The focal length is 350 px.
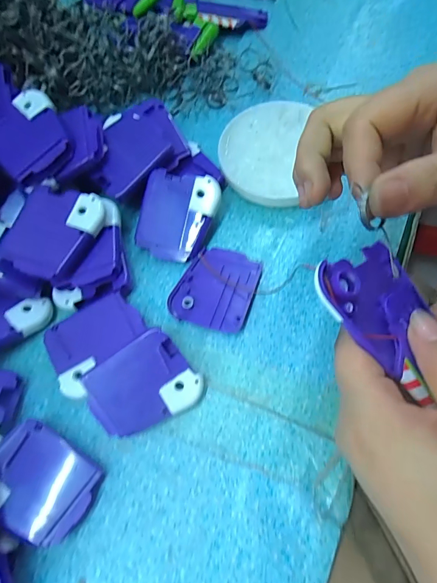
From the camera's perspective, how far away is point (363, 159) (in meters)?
0.15

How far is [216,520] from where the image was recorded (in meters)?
0.19

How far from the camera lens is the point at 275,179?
10.42 inches

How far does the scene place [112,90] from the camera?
307 millimetres

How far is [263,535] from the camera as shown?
18.7 cm

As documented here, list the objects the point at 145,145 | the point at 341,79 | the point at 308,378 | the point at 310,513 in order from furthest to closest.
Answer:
the point at 341,79
the point at 145,145
the point at 308,378
the point at 310,513

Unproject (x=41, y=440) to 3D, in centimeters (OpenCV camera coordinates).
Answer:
(-10.1, 8.6, 20.7)

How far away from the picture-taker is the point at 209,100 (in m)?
0.31

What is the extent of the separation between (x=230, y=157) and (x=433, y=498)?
243 millimetres

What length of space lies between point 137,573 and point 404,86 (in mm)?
270

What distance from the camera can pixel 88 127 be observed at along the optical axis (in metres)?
0.26

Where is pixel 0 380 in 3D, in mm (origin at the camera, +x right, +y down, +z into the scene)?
(-133, 55, 224)

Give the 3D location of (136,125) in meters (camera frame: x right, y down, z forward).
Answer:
(-0.059, -0.121, 0.268)

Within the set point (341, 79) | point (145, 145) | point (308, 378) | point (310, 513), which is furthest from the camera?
point (341, 79)

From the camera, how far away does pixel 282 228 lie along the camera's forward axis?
0.865 feet

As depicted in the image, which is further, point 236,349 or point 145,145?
point 145,145

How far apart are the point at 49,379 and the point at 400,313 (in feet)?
0.71

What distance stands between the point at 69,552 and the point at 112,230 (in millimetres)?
193

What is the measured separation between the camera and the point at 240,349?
0.758ft

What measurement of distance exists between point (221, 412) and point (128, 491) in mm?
69

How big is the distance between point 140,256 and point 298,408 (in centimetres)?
15.4

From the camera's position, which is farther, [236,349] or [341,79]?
[341,79]

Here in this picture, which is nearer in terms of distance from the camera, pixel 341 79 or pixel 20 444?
pixel 20 444
